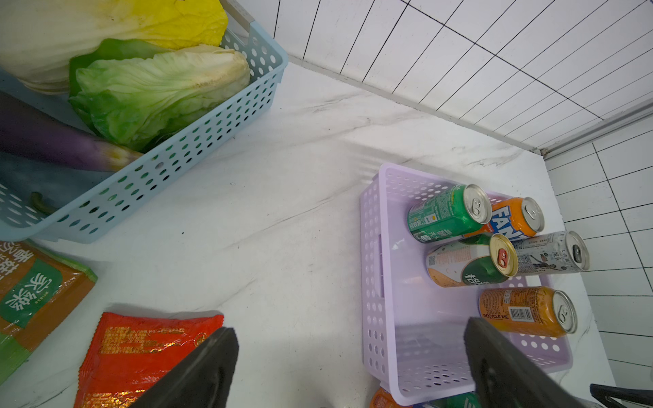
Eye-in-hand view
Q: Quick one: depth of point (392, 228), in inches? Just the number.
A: 15.0
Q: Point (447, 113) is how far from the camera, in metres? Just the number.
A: 0.569
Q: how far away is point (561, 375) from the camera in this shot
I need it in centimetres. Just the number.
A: 45.1
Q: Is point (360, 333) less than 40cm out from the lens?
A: yes
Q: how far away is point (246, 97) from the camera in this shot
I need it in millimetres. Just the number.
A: 268
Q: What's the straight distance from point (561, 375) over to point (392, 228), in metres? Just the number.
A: 0.452
